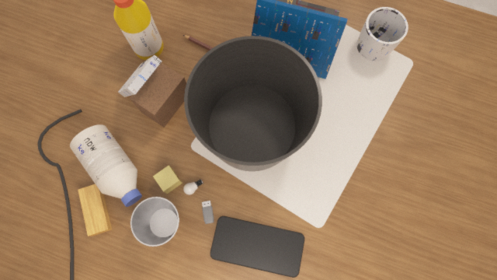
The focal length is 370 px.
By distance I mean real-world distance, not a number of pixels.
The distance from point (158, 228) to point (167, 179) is 3.3 inches.
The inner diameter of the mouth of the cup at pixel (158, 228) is 2.7 inches.
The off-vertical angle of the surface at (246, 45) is 7°.
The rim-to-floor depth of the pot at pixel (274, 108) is 5.3 inches.
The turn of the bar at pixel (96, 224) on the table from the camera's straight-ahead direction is 19°.
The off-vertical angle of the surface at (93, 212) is 90°.
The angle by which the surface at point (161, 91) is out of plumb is 90°.
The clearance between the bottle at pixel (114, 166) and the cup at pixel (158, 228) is 0.8 inches.
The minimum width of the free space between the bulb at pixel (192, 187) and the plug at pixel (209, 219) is 0.8 inches.
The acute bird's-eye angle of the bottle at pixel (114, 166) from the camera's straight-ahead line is 39°.
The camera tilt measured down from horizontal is 75°.
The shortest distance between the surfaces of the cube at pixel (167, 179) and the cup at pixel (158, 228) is 0.7 inches.
